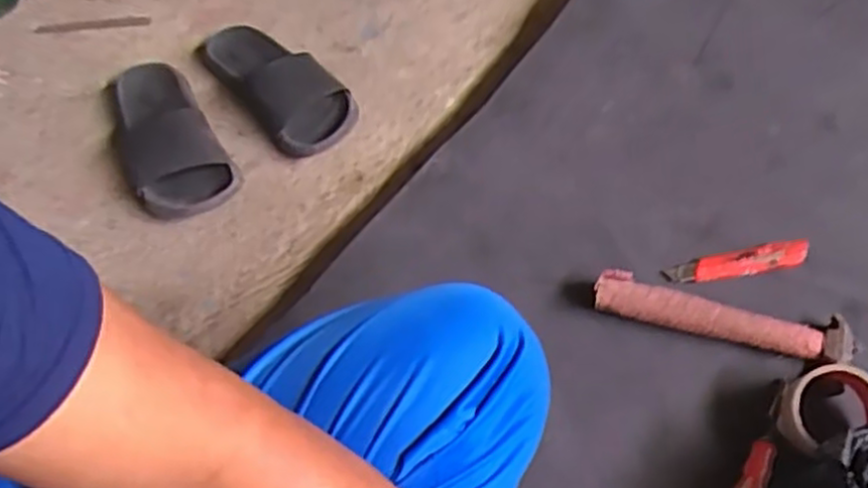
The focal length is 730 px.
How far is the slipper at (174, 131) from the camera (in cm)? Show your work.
Opposite edges: (125, 69), (207, 211)
Real size across the view ≈ 20.4 cm
Size in pixels = √((207 − 125)² + (211 − 69)²) = 164 px
Distance from the camera = focal length × real size / size in pixels = 730 × 20.4 / 164 = 90.8 cm
